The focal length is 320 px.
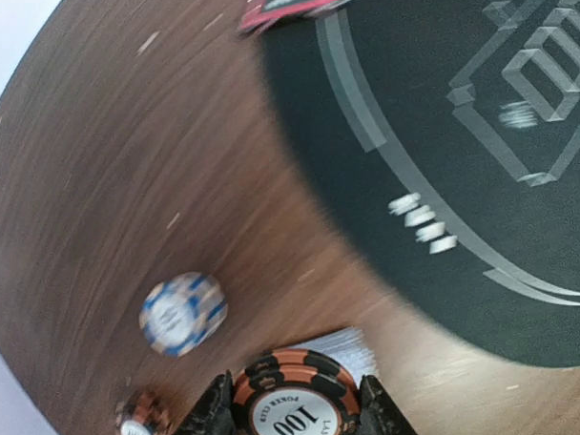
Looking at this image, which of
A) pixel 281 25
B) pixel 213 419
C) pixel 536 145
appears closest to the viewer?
pixel 213 419

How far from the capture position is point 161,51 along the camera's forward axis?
0.668 feet

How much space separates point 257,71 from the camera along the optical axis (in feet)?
0.624

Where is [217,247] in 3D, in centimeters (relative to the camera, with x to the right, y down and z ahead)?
(-4.3, 1.8, 19.0)

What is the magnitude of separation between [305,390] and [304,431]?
1.5 centimetres

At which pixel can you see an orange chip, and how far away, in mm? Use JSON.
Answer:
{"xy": [136, 424], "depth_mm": 169}

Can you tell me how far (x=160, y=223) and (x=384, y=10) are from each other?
0.668ft

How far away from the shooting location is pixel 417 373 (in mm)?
168

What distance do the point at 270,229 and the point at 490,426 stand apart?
7.97 inches

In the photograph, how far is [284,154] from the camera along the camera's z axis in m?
0.185

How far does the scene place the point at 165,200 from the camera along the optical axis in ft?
0.648

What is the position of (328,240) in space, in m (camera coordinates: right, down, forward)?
(0.022, 0.013, 0.179)

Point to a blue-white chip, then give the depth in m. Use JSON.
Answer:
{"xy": [182, 313], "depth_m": 0.164}

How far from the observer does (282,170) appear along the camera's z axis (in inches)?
7.29

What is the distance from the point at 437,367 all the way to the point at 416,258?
7.1 centimetres

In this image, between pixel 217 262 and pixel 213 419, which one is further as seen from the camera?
pixel 217 262

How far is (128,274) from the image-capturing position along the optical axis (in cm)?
20.1

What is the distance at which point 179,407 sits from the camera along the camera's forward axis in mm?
193

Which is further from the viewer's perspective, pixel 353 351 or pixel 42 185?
pixel 42 185
